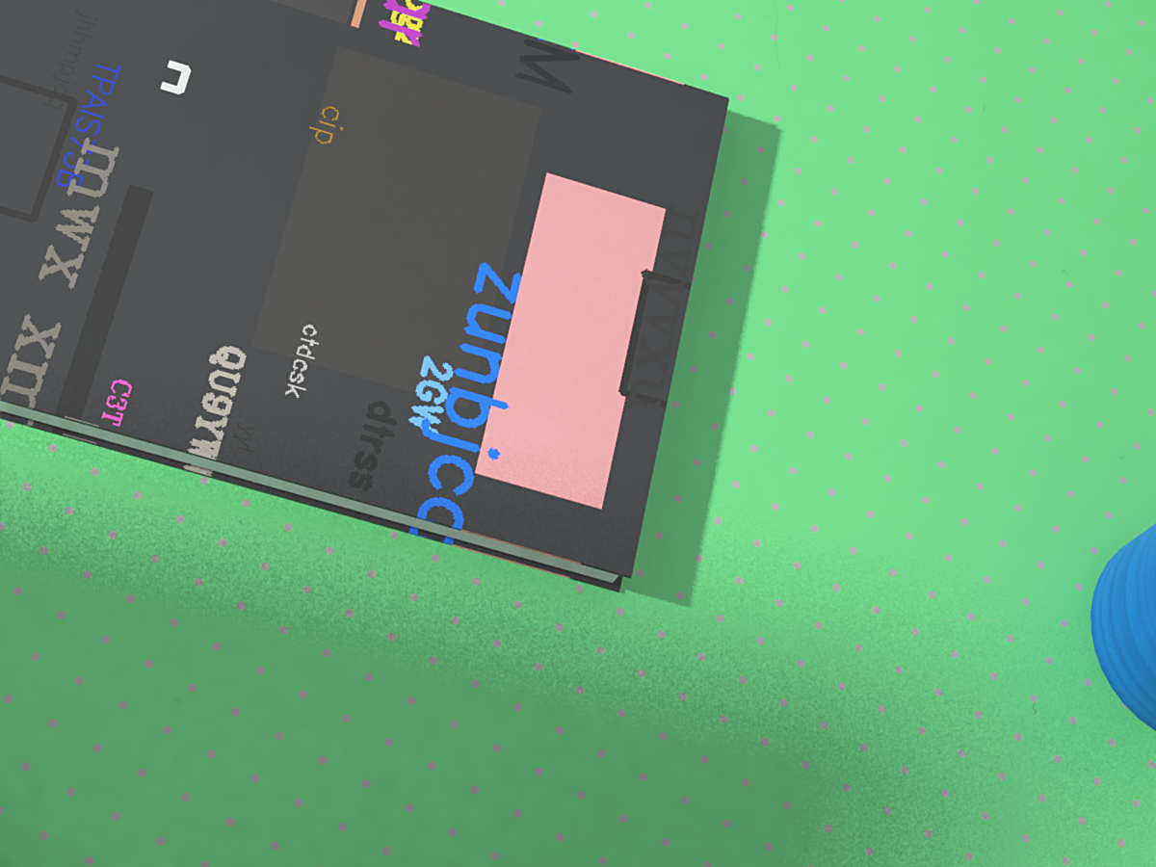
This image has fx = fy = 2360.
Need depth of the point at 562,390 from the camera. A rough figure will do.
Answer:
54 cm.
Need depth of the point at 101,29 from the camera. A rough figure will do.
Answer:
54 cm.
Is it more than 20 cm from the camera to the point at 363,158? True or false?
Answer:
True.
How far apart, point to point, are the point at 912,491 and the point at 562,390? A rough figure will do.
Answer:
9 cm.
